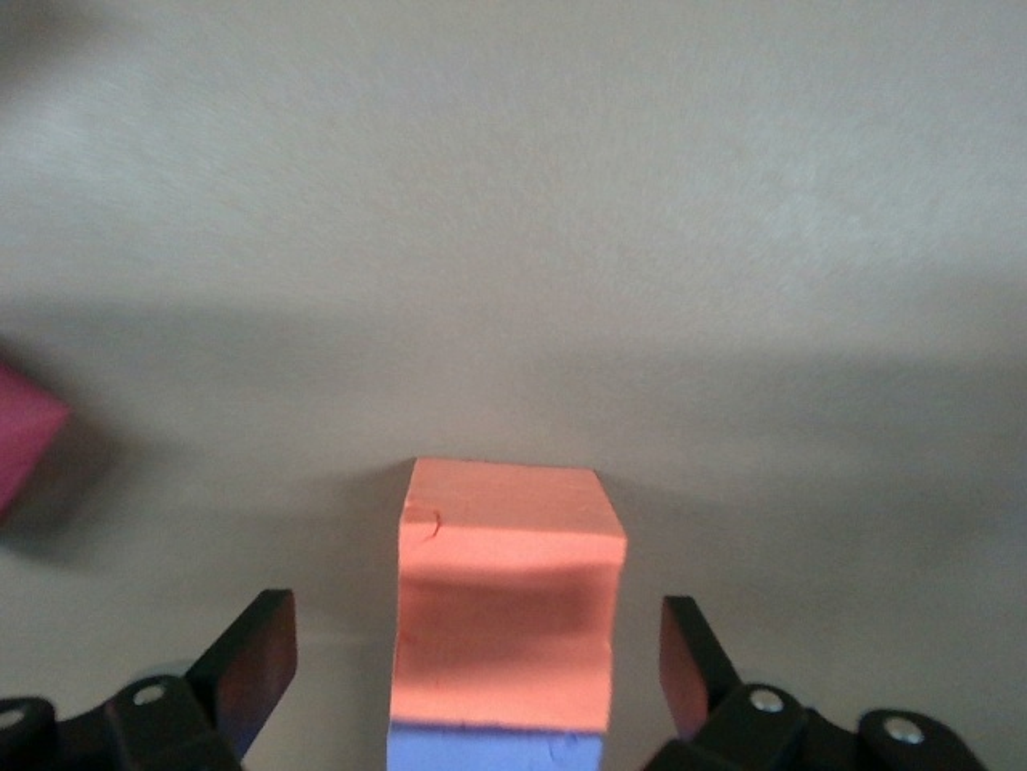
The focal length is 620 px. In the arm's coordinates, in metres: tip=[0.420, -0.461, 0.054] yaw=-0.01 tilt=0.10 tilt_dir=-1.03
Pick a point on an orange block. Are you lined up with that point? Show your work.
Orange block: pixel (506, 585)
Where the gripper would land: (479, 622)
Error right in the picture ≈ 0.007 m
Error up in the picture ≈ 0.010 m
Picture right, in the arm's axes = (cos(yaw), sin(yaw)) = (cos(-0.01), sin(-0.01)) = (1.000, -0.010)
Picture up, in the arm's axes = (-sin(yaw), cos(yaw)) = (0.010, 1.000)
Move = error right × picture right + error up × picture up = 0.007 × (1.000, -0.010) + 0.010 × (0.010, 1.000) = (0.007, 0.010) m
New position = tip + move = (0.420, -0.461) + (0.007, 0.010) = (0.427, -0.451) m
Length of the move = √(0.007² + 0.010²) = 0.012 m
Lined up (within 0.02 m)? 0.012 < 0.02, so yes
